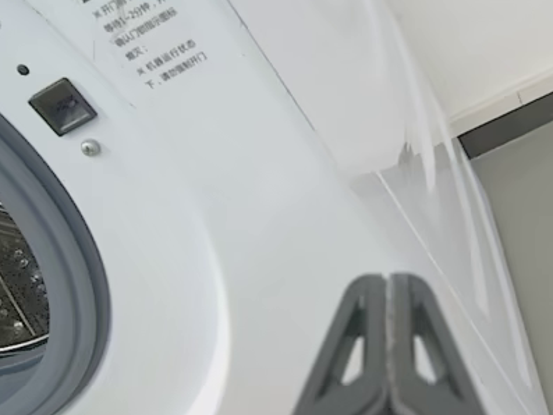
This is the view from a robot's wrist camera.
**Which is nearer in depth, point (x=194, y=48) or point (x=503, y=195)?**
Point (x=194, y=48).

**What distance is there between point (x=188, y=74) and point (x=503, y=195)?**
27.1 inches.

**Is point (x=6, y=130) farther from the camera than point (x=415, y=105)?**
Nope.

